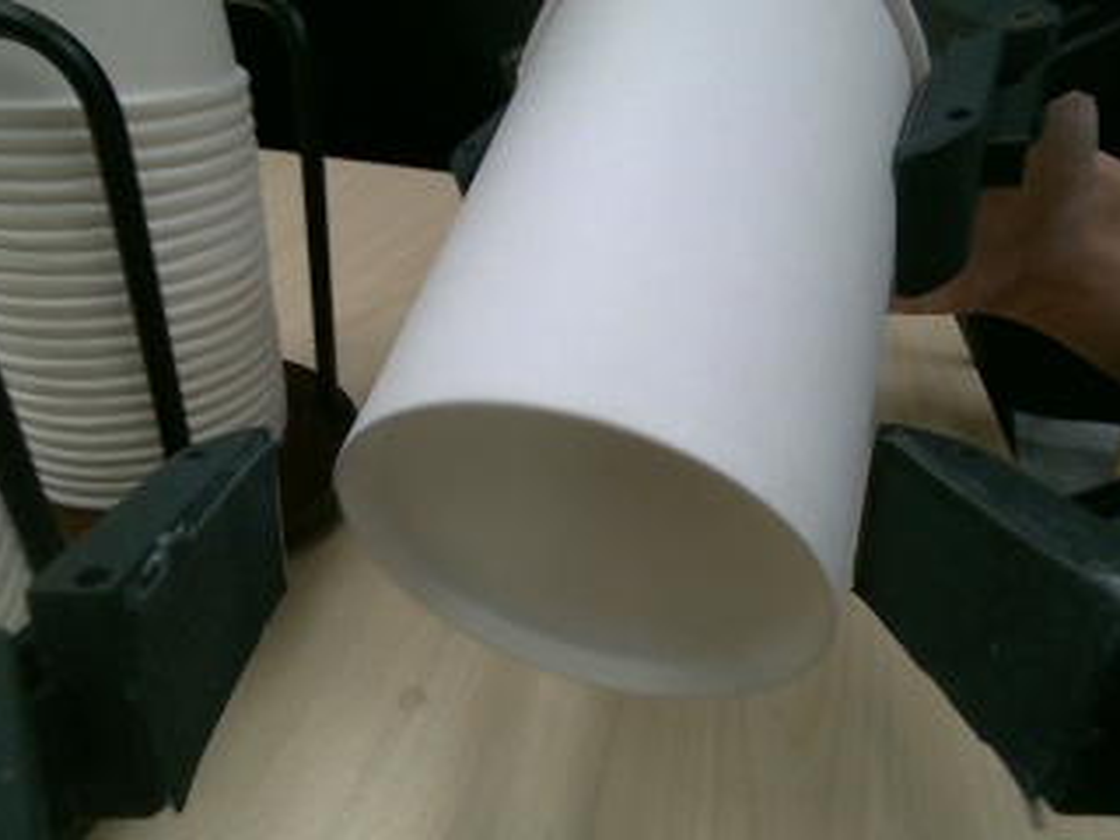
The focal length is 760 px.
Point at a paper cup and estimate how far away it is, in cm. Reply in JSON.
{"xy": [603, 463], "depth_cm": 6.7}
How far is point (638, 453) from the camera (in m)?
0.06
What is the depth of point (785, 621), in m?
0.08
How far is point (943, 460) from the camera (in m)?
0.08
